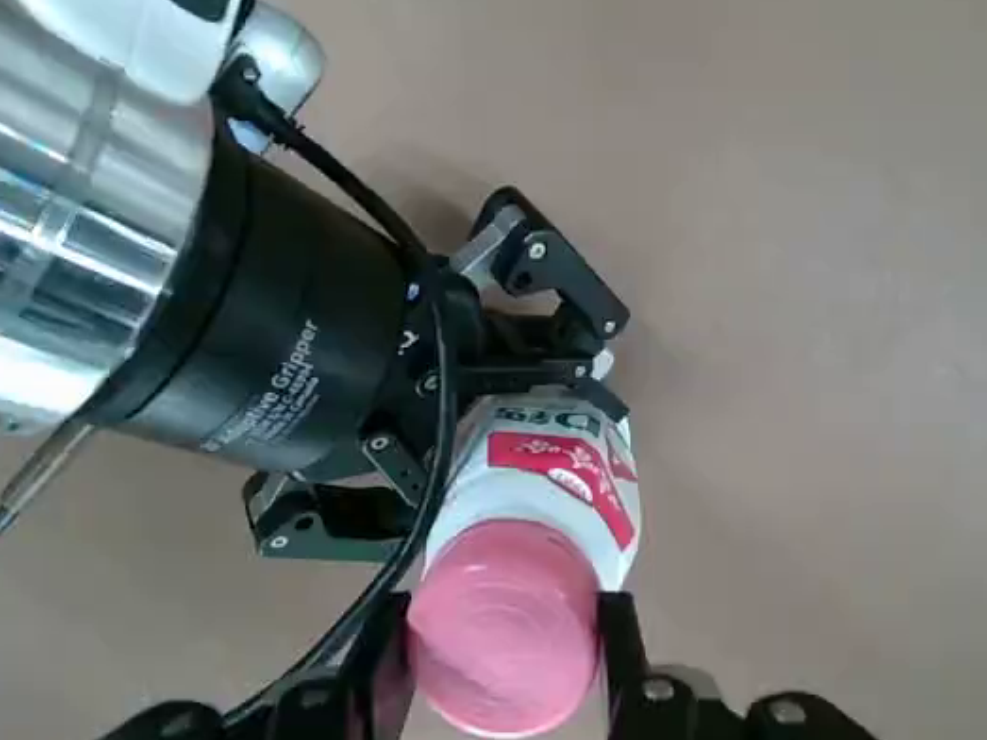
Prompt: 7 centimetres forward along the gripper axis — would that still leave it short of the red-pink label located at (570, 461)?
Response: no

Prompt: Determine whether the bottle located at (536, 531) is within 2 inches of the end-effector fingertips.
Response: yes

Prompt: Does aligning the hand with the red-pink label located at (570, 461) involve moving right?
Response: yes

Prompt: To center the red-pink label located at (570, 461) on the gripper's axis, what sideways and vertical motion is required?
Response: The sideways and vertical offset from the gripper's axis to the red-pink label located at (570, 461) is 14 millimetres right and 24 millimetres up.

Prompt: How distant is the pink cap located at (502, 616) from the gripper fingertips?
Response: From the end effector fingertips to the pink cap located at (502, 616) it is 19 millimetres.

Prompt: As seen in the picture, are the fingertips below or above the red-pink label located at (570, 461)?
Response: In the picture, the fingertips are below the red-pink label located at (570, 461).

